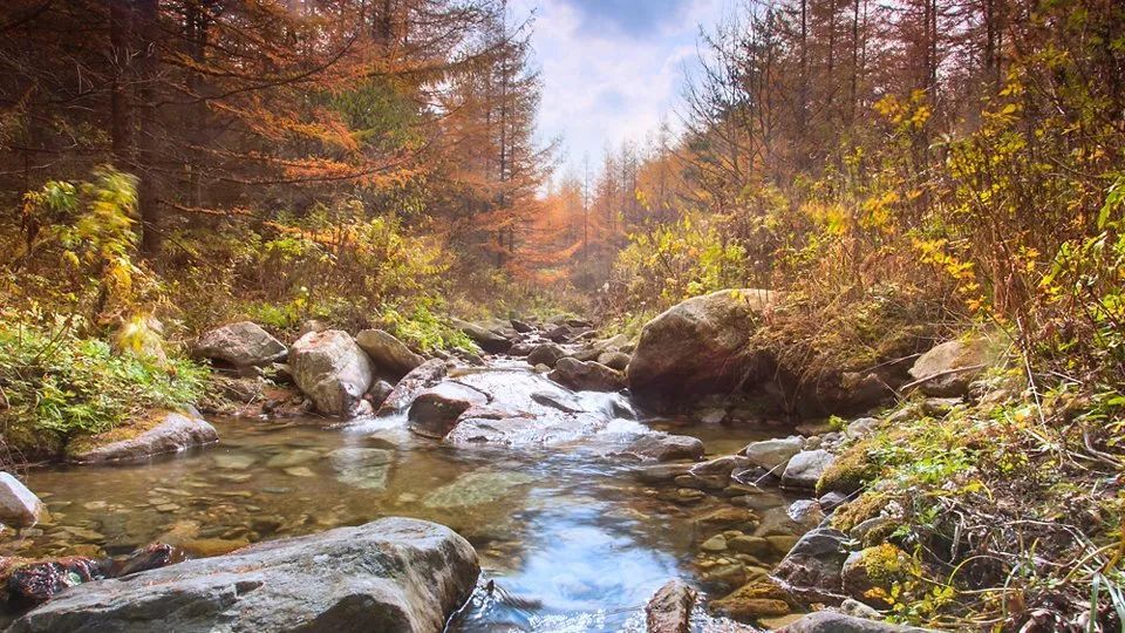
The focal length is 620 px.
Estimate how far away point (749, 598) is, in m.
2.82
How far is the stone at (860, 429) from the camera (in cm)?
473.0
